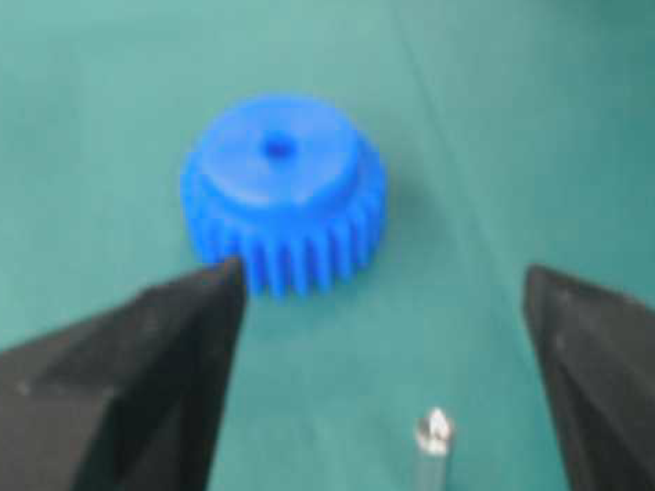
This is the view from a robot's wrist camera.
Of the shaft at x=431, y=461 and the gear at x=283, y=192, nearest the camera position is the shaft.
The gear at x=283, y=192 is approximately 79 millimetres in width.
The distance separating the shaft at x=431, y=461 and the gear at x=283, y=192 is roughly 114 millimetres.
